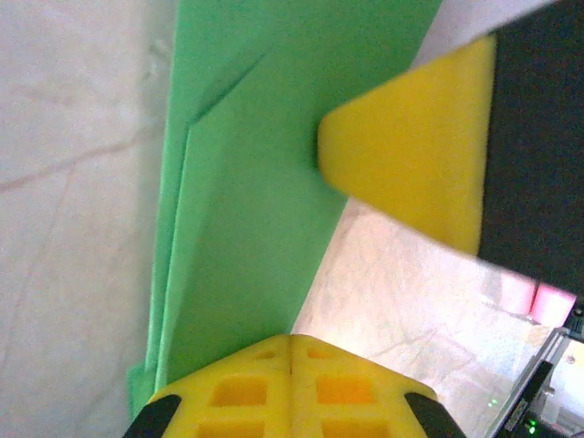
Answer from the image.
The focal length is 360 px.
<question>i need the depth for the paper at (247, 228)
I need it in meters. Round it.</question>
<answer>0.07 m.</answer>
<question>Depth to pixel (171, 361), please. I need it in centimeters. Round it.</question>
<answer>7 cm.</answer>
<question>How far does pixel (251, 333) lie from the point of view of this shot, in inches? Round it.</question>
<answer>3 in.</answer>
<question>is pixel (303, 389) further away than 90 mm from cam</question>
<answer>No.</answer>
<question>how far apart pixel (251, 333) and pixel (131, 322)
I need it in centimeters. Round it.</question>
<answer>3 cm.</answer>
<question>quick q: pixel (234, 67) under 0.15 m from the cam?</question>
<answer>Yes.</answer>
